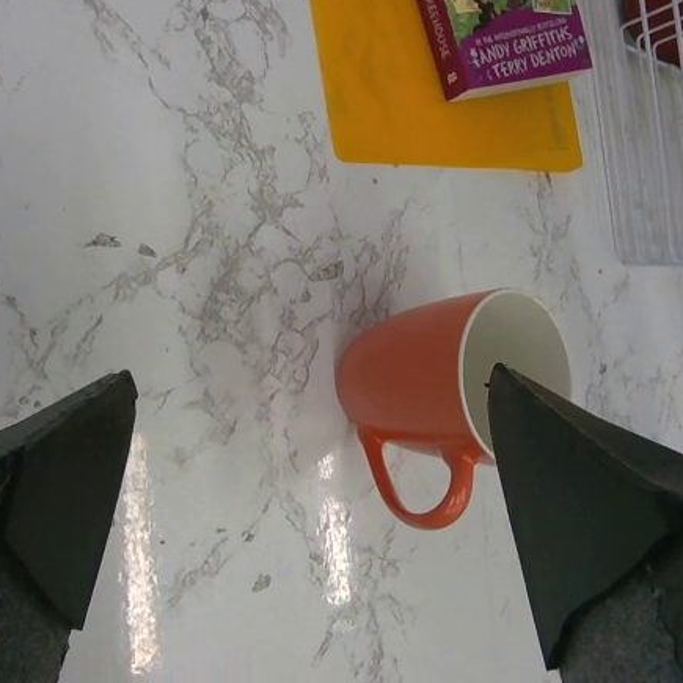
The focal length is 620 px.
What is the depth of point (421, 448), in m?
0.30
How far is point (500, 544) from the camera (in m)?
0.41
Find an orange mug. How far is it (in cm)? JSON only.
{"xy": [432, 385], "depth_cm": 27.1}
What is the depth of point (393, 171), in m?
0.39
